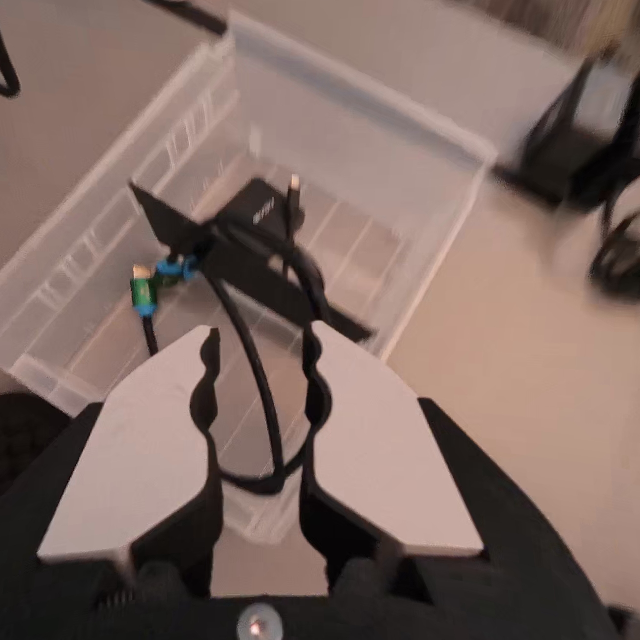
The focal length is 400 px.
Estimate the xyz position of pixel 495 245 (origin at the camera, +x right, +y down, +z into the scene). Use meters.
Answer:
(0.157, -0.066, 0.400)

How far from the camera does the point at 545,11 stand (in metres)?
1.646

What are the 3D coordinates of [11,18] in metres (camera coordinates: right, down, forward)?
(-0.316, -0.306, 0.390)

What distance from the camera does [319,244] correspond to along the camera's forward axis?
14.39 inches

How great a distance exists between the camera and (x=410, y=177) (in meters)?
0.336

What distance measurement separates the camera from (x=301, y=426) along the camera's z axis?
1.000 ft

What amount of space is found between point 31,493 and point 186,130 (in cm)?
29.6

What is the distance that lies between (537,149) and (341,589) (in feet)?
1.481

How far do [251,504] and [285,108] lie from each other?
1.003 ft

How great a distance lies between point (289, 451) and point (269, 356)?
78 mm

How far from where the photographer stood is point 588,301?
39.8 centimetres

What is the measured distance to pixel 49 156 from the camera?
0.349m

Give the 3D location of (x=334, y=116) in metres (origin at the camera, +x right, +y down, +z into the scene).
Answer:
(0.008, -0.155, 0.324)

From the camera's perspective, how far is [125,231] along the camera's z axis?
0.929 feet

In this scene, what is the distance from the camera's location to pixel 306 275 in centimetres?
23.5

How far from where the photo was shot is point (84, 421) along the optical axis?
0.263ft
